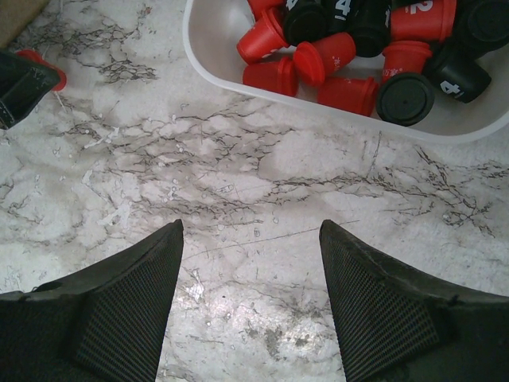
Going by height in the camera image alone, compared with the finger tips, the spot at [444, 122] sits higher.
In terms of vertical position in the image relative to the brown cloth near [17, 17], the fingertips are further down.
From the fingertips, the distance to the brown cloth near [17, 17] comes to 38 cm.
